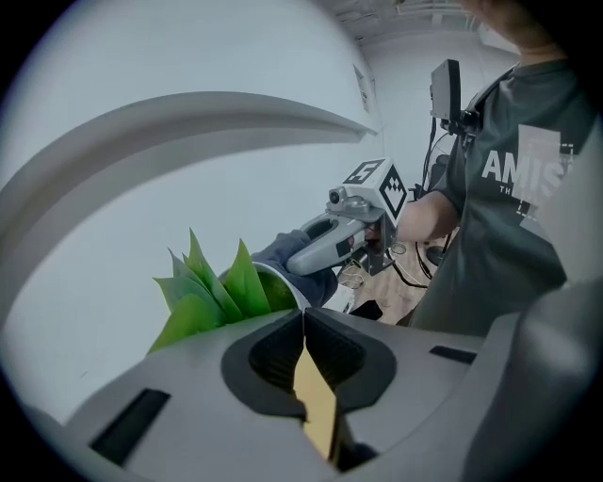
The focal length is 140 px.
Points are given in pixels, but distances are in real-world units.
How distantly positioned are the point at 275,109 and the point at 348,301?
1269 mm

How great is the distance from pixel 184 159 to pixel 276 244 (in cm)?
45.8

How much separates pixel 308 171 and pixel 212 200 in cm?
59.9

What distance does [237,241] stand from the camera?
0.557 m

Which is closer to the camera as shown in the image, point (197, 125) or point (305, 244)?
point (305, 244)

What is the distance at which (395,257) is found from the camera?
153.3 cm

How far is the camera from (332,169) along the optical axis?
3.463 ft

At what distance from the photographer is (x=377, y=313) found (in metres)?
1.055

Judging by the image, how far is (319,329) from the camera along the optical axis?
0.279 feet

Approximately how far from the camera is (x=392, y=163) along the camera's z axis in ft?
0.487

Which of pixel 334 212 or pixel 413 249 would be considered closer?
pixel 334 212

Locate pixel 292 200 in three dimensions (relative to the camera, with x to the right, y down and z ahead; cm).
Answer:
(-5.5, -22.3, 77.1)

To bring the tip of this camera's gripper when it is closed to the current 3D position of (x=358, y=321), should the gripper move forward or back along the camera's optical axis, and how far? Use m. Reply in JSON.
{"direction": "back", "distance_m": 0.032}

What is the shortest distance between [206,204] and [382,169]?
51.4cm

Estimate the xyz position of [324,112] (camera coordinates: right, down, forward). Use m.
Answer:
(0.124, -0.722, 0.631)

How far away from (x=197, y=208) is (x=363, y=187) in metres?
0.496

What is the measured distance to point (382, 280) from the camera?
134.3cm

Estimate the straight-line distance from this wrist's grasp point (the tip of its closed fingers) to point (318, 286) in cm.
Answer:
7.4

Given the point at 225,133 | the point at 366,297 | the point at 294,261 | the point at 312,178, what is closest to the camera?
the point at 294,261

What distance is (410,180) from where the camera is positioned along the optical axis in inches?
69.19

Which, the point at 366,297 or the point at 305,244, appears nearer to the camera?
the point at 305,244

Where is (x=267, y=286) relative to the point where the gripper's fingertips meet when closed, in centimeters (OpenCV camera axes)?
(-4.1, -1.0, 1.8)

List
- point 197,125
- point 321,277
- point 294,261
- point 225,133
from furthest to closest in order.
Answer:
1. point 225,133
2. point 197,125
3. point 321,277
4. point 294,261

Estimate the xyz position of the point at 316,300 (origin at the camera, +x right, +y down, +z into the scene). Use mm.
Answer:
(19, 81, 183)

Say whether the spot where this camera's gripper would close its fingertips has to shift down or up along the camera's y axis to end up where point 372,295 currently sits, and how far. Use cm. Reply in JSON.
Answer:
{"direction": "down", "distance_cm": 46.9}

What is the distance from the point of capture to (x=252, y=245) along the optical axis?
0.618m

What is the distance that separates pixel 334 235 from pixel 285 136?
2.378 ft
